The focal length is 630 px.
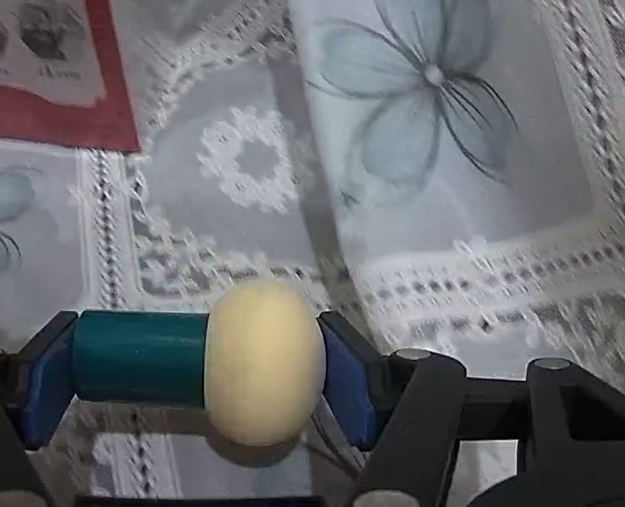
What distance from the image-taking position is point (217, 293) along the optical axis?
199 millimetres

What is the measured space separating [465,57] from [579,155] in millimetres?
53

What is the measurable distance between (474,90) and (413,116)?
0.021m

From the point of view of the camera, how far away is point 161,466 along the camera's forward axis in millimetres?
161

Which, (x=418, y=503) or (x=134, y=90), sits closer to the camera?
(x=418, y=503)

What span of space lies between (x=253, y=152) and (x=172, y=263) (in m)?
0.059

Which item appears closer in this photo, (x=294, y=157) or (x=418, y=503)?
(x=418, y=503)

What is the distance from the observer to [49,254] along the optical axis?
206 millimetres

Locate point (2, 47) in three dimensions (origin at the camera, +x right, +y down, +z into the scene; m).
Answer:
(-0.108, -0.071, 0.195)

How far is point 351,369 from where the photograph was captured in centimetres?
11.1

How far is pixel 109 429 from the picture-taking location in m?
0.168

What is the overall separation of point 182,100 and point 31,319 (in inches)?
4.37

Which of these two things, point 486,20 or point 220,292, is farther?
point 220,292

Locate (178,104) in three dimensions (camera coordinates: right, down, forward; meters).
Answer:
(-0.054, -0.061, 0.251)

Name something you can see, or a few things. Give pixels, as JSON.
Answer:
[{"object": "lace flower cloth", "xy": [444, 77]}]

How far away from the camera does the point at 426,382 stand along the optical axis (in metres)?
0.090

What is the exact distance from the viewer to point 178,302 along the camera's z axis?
0.194 meters

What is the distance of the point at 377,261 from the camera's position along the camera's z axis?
182 millimetres
